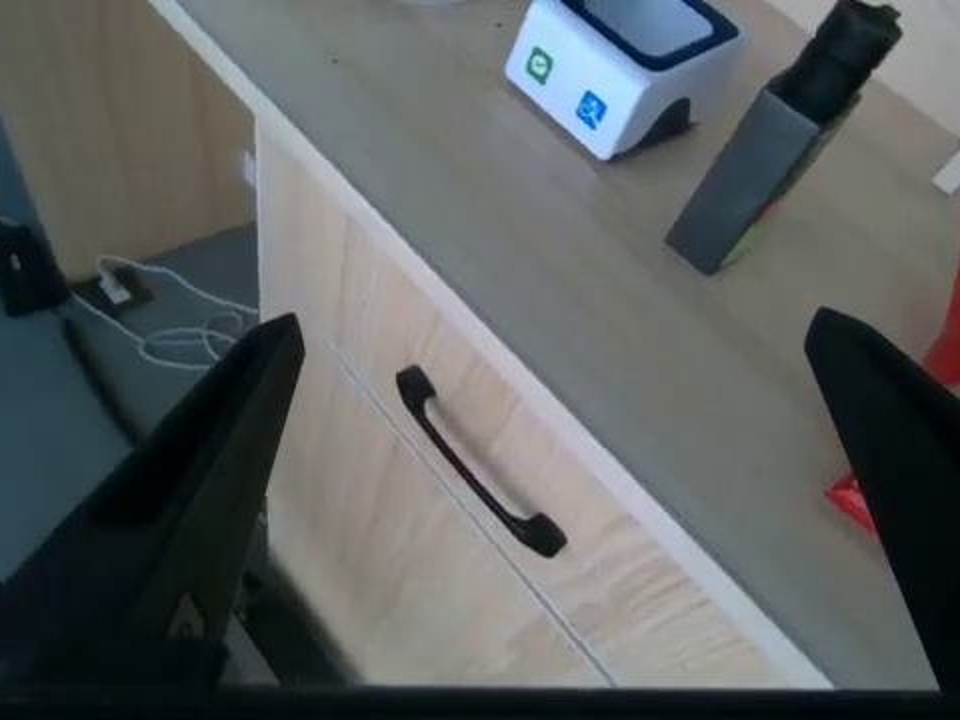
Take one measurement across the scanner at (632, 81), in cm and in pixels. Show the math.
Actual size ≈ 14.0 cm
Endpoints: (511, 81), (729, 81)
Size in the image = 729 - 511 = 218 px
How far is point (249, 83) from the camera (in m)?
0.367
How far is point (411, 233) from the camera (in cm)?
32.9
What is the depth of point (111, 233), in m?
1.293
